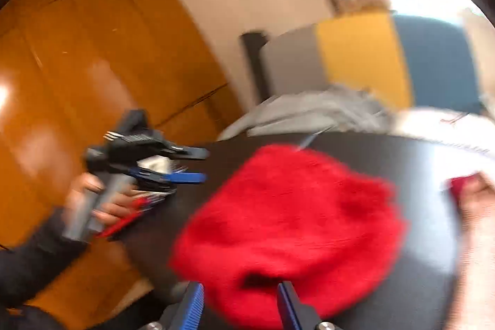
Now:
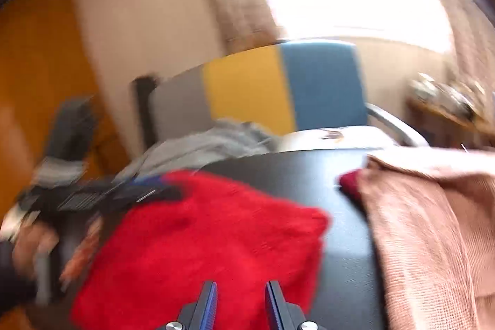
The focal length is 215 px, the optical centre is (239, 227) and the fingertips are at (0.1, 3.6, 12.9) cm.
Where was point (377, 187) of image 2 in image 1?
[478, 206]
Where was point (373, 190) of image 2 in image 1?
[474, 209]
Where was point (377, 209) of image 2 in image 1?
[472, 231]
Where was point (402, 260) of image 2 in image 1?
[473, 293]
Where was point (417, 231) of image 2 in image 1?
out of view
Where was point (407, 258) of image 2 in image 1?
[478, 293]
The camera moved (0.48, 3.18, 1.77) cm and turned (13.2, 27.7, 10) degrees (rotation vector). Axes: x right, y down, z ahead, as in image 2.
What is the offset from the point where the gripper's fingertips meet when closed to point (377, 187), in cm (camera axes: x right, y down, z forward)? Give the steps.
Match in image 1: (478, 206)
Lens distortion: too large to triangulate
Estimated depth ≈ 26.3 cm
Right of the camera ≈ 20.1 cm
Down from the camera ≈ -5.9 cm
Offset = (right, down, depth) - fingertips = (20.1, -5.9, 26.3) - (0.1, 3.6, 12.9) = (20.0, -9.5, 13.4) cm
Between the fingers? no
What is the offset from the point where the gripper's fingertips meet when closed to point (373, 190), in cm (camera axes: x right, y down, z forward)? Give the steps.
Match in image 1: (474, 209)
Lens distortion: too large to triangulate
Estimated depth ≈ 25.9 cm
Right of the camera ≈ 19.0 cm
Down from the camera ≈ -5.3 cm
Offset = (right, down, depth) - fingertips = (19.0, -5.3, 25.9) - (0.1, 3.6, 12.9) = (18.9, -8.9, 13.0) cm
Between the fingers? no
